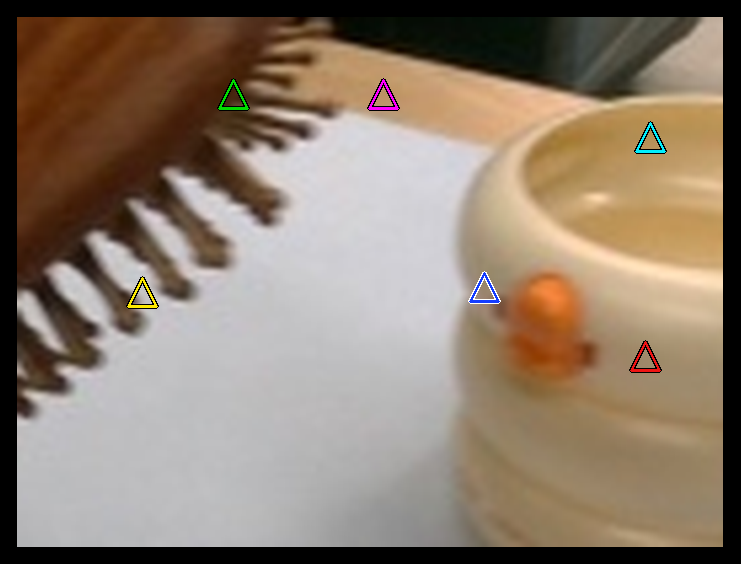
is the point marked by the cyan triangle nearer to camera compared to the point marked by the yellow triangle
Yes.
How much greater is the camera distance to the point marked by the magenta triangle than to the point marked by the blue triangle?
307mm.
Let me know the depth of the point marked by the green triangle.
144mm.
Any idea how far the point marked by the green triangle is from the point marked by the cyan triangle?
182mm.
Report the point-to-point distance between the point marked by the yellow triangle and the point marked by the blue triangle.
181mm.
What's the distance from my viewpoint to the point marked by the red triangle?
245mm.
